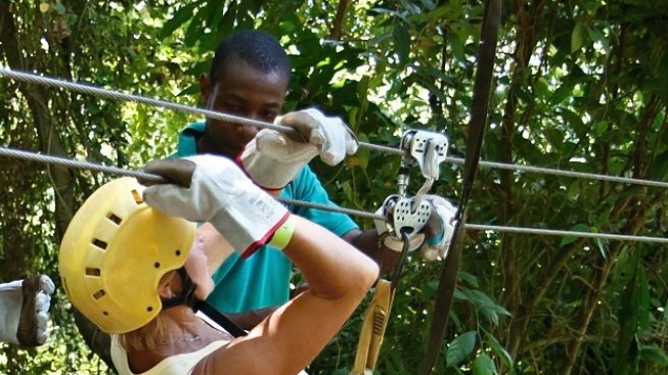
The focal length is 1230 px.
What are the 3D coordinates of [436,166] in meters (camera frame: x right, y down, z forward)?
(0.20, -0.04, 2.52)

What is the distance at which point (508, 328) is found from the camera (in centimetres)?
439

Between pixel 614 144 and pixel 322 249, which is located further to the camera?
pixel 614 144

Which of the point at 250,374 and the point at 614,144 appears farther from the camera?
the point at 614,144

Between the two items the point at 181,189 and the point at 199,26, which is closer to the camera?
the point at 181,189

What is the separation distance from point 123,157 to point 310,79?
1.65 m

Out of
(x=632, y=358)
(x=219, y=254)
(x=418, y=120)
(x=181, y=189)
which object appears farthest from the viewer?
(x=632, y=358)

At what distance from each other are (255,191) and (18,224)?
341cm

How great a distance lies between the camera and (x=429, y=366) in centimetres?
270

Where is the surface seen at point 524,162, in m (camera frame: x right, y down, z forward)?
(0.63, -0.08, 4.26)

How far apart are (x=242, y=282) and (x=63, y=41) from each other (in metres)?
2.49

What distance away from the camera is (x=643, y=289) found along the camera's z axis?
4.40 metres

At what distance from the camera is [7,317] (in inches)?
97.9

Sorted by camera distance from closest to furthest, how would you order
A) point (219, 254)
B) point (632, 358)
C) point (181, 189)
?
1. point (181, 189)
2. point (219, 254)
3. point (632, 358)

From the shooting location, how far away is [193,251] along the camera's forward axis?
7.35 feet

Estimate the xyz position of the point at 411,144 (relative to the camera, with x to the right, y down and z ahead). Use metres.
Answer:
(0.15, -0.08, 2.50)

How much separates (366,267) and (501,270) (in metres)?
2.33

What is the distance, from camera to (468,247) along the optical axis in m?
4.24

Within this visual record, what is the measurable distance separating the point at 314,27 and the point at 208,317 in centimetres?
226

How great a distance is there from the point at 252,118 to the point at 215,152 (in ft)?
0.42

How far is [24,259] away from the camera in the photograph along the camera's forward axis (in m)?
5.16

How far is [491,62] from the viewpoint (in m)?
2.65

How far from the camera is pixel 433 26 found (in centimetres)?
348
